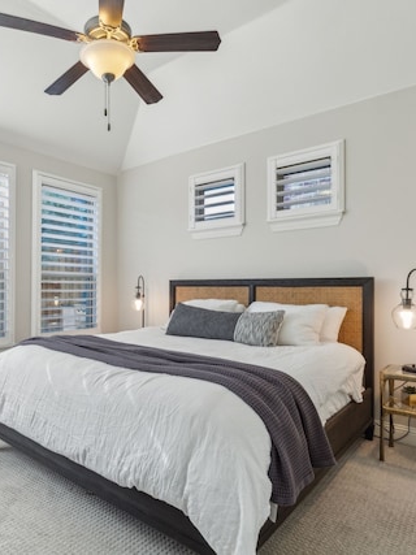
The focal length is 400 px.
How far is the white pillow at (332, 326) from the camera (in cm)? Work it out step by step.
Opposite edges: (338, 306), (327, 342)
True size ≈ 30.7 cm
Size in the image = √((338 - 327)² + (342 - 306)²) = 38 px
Depth = focal length · true size / size in the image = 400 · 30.7 / 38 = 323.2 cm
